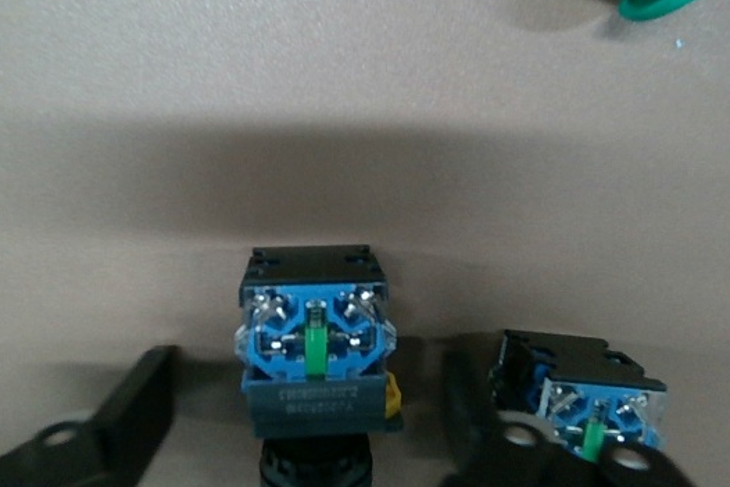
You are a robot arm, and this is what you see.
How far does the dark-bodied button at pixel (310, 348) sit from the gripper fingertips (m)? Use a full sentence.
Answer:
The dark-bodied button at pixel (310, 348) lies roughly 0.048 m from the fingertips.
